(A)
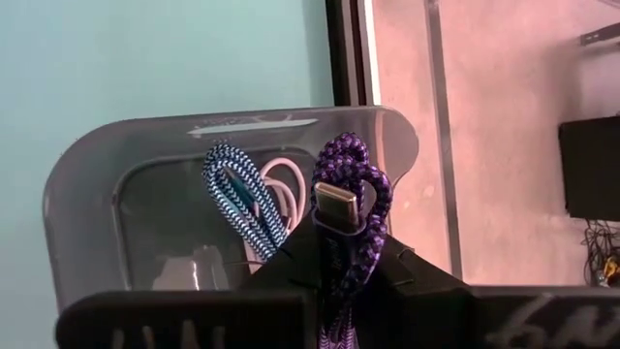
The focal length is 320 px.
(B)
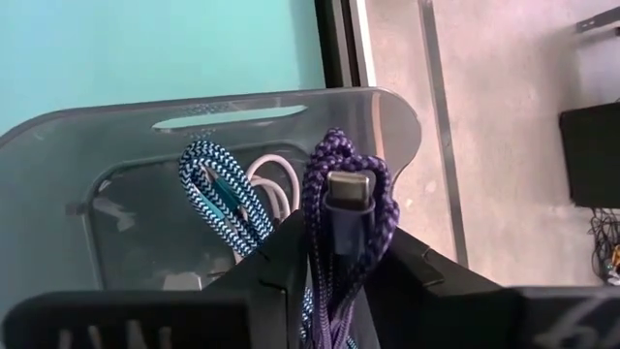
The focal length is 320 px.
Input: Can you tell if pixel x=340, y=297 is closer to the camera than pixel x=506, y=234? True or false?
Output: True.
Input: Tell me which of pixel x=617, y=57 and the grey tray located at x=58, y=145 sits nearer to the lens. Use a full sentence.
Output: Between pixel x=617, y=57 and the grey tray located at x=58, y=145, the one that comes first in depth is the grey tray located at x=58, y=145.
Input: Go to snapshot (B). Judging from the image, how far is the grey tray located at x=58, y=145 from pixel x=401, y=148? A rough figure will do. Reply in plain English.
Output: Straight-line distance, the grey tray located at x=58, y=145 to pixel x=401, y=148: 11 centimeters.
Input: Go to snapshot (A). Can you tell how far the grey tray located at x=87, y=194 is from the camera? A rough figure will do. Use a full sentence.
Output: The photo places the grey tray located at x=87, y=194 at a depth of 15 centimeters.
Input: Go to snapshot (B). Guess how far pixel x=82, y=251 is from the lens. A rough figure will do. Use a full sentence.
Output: The depth of pixel x=82, y=251 is 14 centimeters.
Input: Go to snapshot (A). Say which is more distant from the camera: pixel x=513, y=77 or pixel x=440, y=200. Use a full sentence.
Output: From the camera's viewpoint, the farther of pixel x=513, y=77 and pixel x=440, y=200 is pixel x=513, y=77.
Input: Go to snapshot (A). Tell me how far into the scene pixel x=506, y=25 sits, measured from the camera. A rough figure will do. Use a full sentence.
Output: Pixel x=506, y=25 appears at a camera distance of 157 centimeters.
